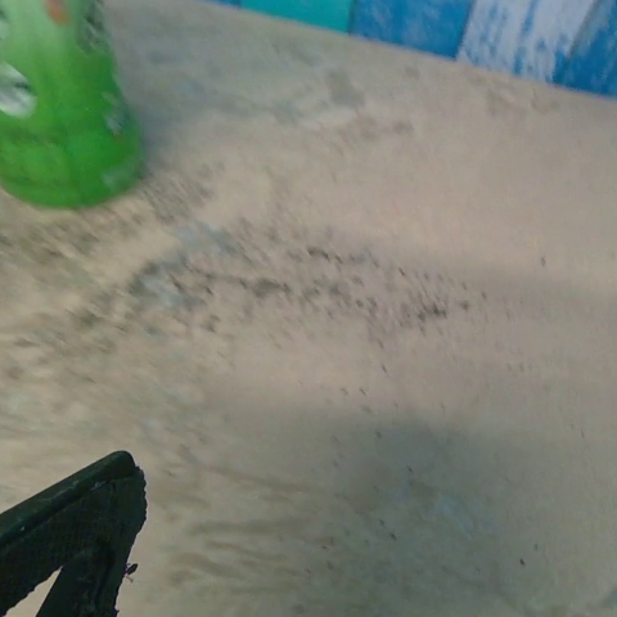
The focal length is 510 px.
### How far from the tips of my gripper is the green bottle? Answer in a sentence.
Distance from the claw tips to the green bottle is estimated at 208 millimeters.

